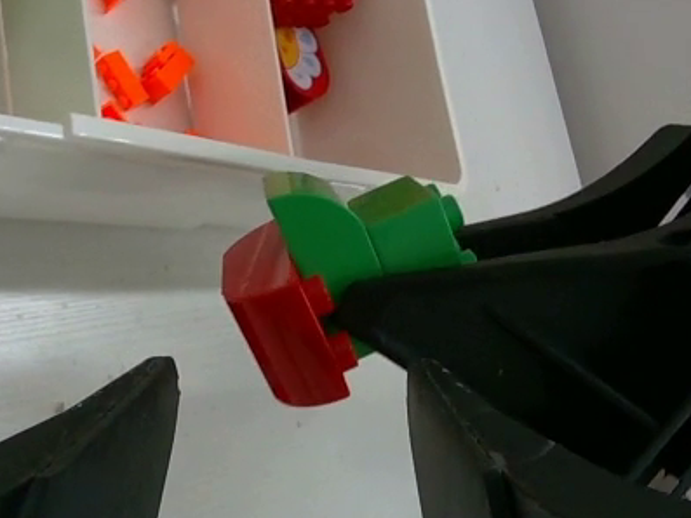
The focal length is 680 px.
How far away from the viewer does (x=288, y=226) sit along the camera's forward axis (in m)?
0.164

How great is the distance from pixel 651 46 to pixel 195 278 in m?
0.566

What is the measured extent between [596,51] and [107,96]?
57.7 cm

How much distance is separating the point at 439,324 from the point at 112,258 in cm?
16.9

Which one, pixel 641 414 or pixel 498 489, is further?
pixel 641 414

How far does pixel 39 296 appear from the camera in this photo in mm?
256

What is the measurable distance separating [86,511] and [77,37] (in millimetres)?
179

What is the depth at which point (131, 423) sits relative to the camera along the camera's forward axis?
0.111 meters

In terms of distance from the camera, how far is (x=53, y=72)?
23.5 cm

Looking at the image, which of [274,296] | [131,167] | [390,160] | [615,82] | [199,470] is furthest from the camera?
[615,82]

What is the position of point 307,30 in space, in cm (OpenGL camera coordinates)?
(-2.0, 11.9, -36.2)

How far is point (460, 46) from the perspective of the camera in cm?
56.7

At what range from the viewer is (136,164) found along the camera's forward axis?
21.0cm

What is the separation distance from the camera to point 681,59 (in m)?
0.665

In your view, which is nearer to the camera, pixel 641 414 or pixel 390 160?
pixel 641 414

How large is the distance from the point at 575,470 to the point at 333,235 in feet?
0.300

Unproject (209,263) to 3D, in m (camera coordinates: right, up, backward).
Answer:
(-0.064, -0.002, -0.321)

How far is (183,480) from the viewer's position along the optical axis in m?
0.280

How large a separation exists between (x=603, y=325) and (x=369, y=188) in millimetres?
130

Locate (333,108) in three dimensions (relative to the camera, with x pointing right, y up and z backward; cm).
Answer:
(-0.7, 8.1, -37.3)

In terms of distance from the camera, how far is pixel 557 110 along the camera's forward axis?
0.693m

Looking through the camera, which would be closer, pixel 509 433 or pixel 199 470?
pixel 509 433

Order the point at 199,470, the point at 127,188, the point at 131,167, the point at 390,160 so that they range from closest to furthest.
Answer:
the point at 131,167 → the point at 127,188 → the point at 199,470 → the point at 390,160
